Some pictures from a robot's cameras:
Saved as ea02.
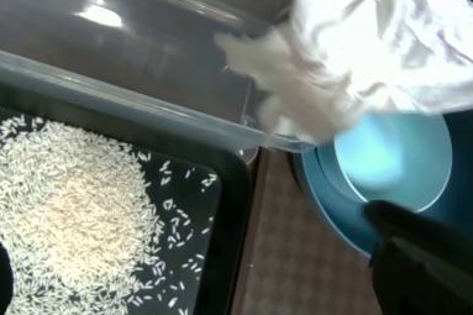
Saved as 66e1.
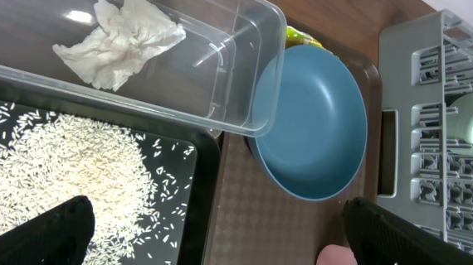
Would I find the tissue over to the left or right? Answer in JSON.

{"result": "left"}

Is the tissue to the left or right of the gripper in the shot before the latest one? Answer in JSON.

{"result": "right"}

